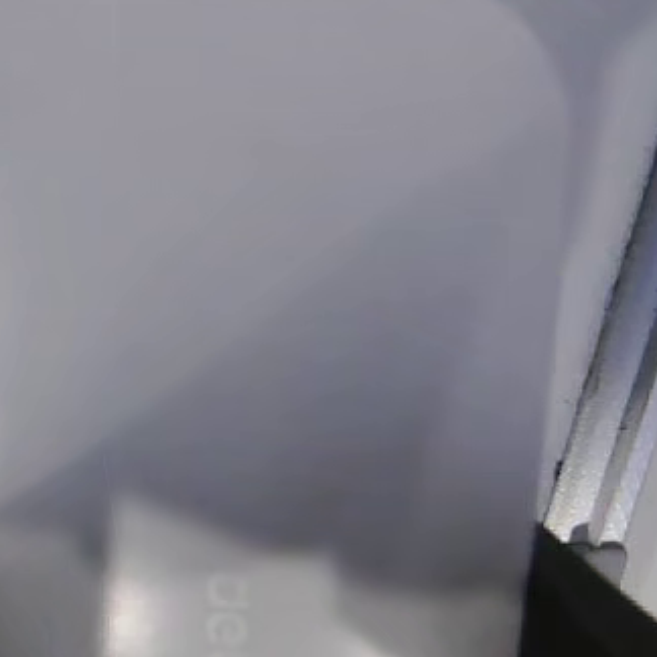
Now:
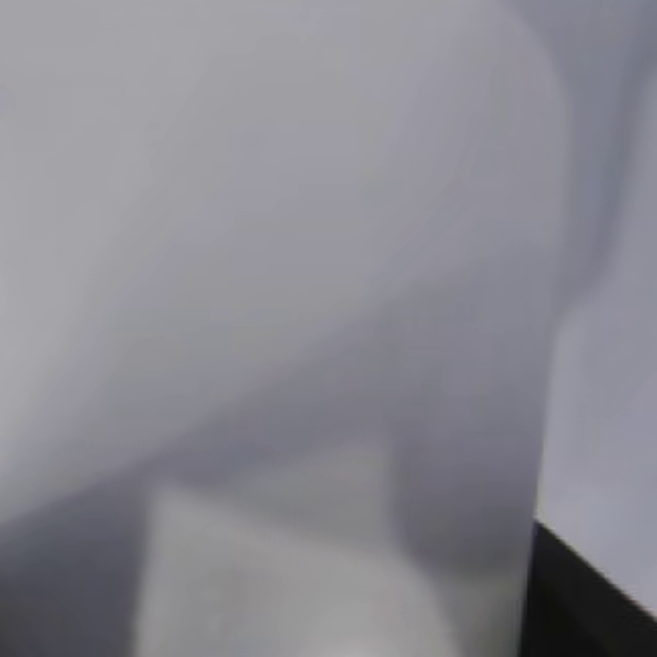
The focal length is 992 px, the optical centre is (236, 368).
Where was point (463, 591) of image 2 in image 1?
moved
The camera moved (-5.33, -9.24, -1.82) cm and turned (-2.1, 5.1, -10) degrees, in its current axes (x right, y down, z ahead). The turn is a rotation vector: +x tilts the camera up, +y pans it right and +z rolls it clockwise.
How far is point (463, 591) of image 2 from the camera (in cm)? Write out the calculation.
In image 1: it moved, so can't triangulate
Depth: about 10.1 cm
